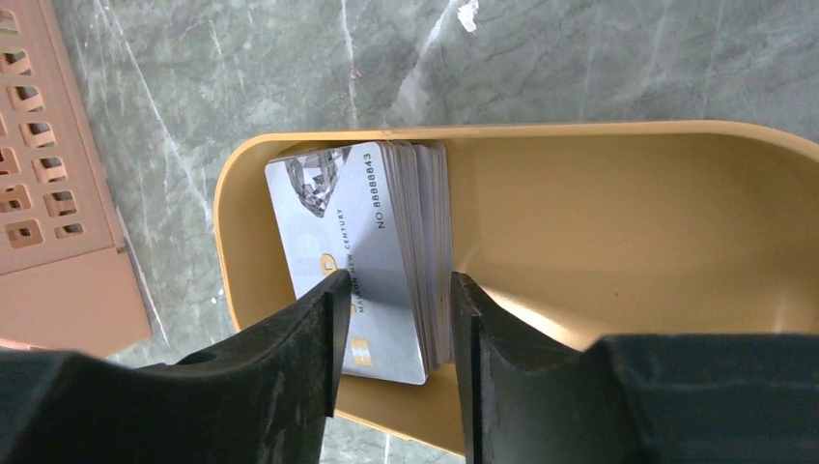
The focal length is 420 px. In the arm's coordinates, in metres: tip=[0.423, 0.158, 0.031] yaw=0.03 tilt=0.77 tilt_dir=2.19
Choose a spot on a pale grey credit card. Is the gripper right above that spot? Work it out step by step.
Pale grey credit card: at (325, 183)
Where the gripper would land: (400, 282)
Offset right in the image ≈ -0.022 m
Offset up in the image ≈ 0.036 m
Image right, in the arm's axes = (cos(yaw), sin(yaw)) = (cos(0.03), sin(0.03)) = (1.000, 0.030)
Image up, in the arm's axes = (-sin(yaw), cos(yaw)) = (-0.030, 1.000)
Move = offset right × image right + offset up × image up = -0.022 × (1.000, 0.030) + 0.036 × (-0.030, 1.000) = (-0.023, 0.035) m
New position = tip + move = (0.423, 0.158) + (-0.023, 0.035) = (0.400, 0.193) m
Distance to move = √((-0.023)² + 0.035²) = 0.042 m
Lined up (within 0.02 m)? 0.042 ≥ 0.02, so no
